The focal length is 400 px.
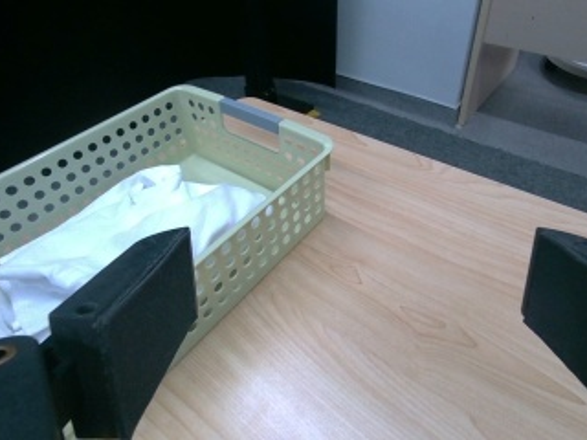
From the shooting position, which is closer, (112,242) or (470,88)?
(112,242)

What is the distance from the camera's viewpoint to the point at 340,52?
1670mm

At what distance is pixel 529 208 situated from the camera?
0.369m

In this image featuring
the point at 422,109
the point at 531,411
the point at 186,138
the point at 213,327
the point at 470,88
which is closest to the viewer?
the point at 531,411

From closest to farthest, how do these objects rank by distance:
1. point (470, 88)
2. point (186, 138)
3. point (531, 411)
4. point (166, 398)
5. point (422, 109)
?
point (531, 411) < point (166, 398) < point (186, 138) < point (470, 88) < point (422, 109)

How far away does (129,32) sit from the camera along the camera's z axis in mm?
1358

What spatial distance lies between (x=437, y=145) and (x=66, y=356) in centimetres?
153.9

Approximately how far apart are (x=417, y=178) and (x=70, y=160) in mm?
335

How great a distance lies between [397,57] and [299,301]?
1443 mm

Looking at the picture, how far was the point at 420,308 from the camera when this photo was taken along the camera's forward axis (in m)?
0.306

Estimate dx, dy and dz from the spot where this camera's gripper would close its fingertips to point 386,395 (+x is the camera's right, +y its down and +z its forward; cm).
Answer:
(4.5, 11.1, 15.2)

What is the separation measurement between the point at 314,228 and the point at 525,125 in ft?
4.860

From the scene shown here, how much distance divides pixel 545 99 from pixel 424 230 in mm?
1660

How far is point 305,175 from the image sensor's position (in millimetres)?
309

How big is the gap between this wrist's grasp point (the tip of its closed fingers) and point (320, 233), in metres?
0.262

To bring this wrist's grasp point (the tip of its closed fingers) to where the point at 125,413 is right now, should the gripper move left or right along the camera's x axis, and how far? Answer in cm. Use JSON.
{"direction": "left", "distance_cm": 4.5}

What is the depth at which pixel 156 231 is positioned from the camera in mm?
314

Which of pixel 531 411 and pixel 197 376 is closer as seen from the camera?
pixel 531 411

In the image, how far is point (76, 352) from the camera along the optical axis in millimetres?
63

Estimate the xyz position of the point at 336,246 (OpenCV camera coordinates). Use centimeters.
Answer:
(4.0, 2.4, 36.0)

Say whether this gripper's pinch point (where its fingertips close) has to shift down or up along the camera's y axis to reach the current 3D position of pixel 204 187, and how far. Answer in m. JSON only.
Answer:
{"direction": "up", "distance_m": 0.037}

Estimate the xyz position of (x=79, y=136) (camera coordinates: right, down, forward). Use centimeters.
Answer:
(-19.2, -7.5, 37.4)

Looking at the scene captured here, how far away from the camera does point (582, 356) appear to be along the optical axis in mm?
76

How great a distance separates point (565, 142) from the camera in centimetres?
140.2

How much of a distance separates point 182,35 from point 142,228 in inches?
56.61

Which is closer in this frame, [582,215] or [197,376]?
[197,376]

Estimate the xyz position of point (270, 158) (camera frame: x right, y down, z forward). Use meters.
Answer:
(-0.022, -0.060, 0.396)
